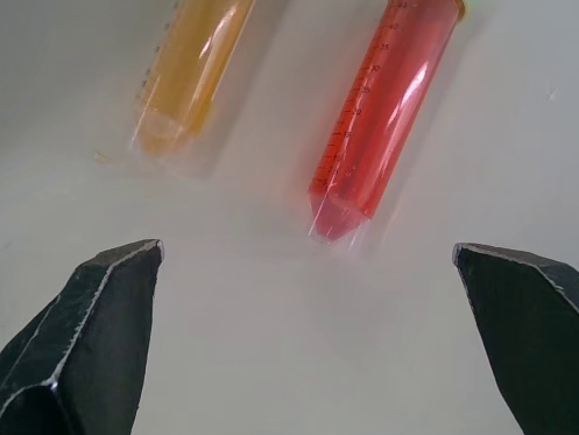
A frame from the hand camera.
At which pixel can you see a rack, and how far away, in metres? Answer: Rack not visible.
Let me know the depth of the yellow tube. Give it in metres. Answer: 0.180
